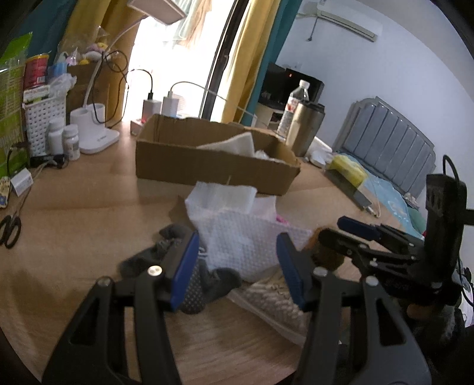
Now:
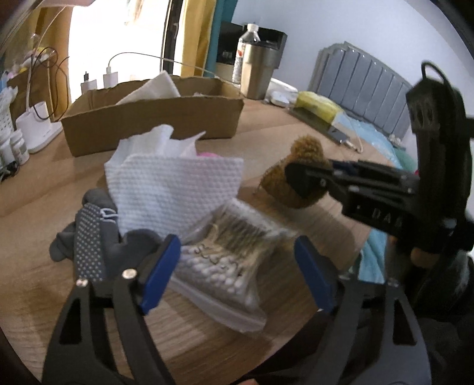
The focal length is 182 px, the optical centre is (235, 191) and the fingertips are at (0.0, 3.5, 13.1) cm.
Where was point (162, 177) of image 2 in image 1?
[249, 231]
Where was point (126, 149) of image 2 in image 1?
[206, 193]
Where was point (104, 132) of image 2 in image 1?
[178, 167]
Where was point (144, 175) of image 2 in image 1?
[235, 226]
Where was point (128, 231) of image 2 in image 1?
[216, 268]
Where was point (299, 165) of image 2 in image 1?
[332, 233]
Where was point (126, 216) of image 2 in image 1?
[215, 256]
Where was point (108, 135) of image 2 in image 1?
[181, 170]
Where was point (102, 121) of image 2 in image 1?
[181, 158]
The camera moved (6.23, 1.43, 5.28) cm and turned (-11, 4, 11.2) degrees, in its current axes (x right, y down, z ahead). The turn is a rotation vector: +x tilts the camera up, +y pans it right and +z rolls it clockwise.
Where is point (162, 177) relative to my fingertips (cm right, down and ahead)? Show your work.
Match in image 1: (249, 231)
Lens distortion: small
With the camera's turn undone = (249, 231) rotated by (11, -4, -11.2) degrees = (240, 193)
Shift in x = 240 − 162 = 78 px
Pixels from centre = 240 − 235 = 5 px
Depth = (focal length × move right − pixels from centre × move ahead) / shift = (182 × 6.23 − 5 × 5.28) / 78 = (1133.86 − 26.4) / 78 = 1107.46 / 78 = 14.2 cm
Right of the camera ≈ -6.1 cm
Down from the camera ≈ -1.1 cm
From the fingertips = (right, down, depth) − fingertips = (-6.1, -1.1, 14.2) − (0.0, 3.5, 13.1) = (-6.1, -4.6, 1.1) cm
Would closing now pinch that exact spot? no
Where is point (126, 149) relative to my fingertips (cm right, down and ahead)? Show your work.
Match in image 1: (206, 193)
Lens distortion: too large to triangulate
Estimated depth ≈ 16.5 cm
Right of the camera ≈ -11.6 cm
Down from the camera ≈ -4.5 cm
From the fingertips = (right, down, depth) − fingertips = (-11.6, -4.5, 16.5) − (0.0, 3.5, 13.1) = (-11.6, -8.0, 3.4) cm
Would closing now pinch that exact spot? no
